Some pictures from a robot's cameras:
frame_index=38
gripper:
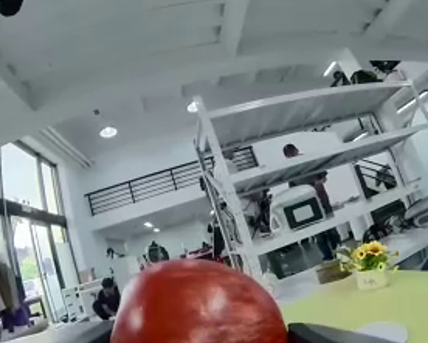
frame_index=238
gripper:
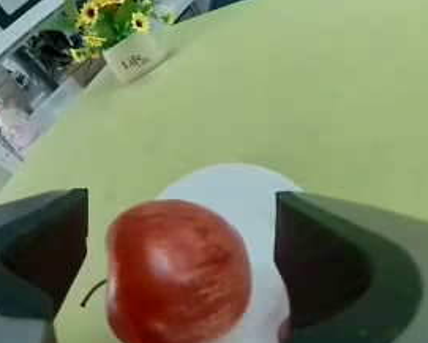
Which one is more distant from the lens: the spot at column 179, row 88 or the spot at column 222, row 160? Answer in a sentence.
The spot at column 179, row 88, it's more distant.

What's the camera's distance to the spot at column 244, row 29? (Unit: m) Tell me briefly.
About 0.32 m.

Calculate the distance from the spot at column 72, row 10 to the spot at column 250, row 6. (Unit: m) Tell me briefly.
Just about 0.32 m.

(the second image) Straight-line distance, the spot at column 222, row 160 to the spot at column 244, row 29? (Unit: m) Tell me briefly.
About 0.23 m, straight-line.

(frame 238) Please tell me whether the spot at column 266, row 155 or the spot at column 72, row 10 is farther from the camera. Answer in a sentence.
I'd go with the spot at column 72, row 10.

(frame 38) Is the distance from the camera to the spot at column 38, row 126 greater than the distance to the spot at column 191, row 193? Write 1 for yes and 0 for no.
0

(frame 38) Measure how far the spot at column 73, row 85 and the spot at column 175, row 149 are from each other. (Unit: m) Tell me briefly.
About 5.61 m.

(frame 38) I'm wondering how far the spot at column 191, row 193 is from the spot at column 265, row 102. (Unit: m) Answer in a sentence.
The distance is about 5.85 m.

